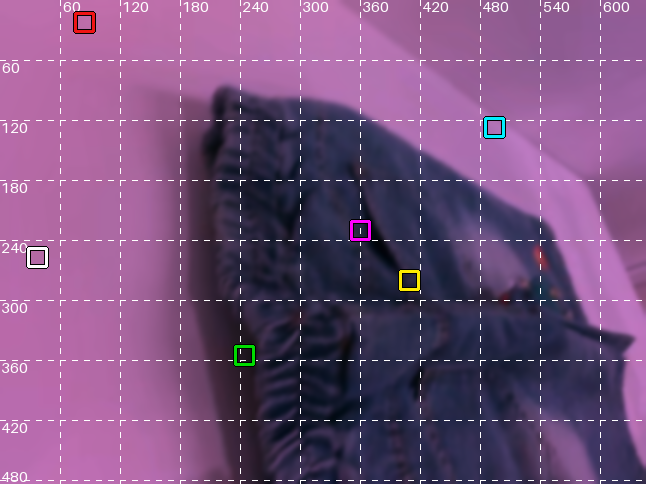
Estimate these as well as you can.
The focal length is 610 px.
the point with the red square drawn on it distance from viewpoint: 0.28 m
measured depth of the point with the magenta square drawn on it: 0.36 m
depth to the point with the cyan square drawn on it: 0.71 m
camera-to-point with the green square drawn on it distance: 0.27 m
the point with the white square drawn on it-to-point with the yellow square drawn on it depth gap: 0.14 m
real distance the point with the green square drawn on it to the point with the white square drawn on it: 0.10 m
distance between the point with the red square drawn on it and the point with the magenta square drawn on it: 0.18 m
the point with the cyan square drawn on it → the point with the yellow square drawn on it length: 0.41 m
